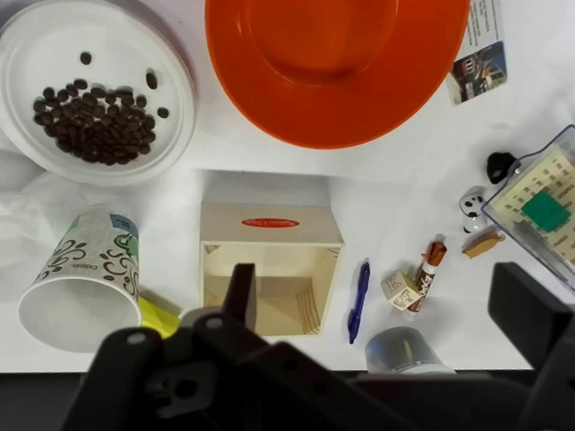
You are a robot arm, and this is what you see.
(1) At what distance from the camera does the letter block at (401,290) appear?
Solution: I'd say 49.9 centimetres.
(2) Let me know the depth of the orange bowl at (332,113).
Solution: The orange bowl at (332,113) sits about 34.5 centimetres away.
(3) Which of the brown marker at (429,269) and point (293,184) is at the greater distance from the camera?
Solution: The brown marker at (429,269), I'd say.
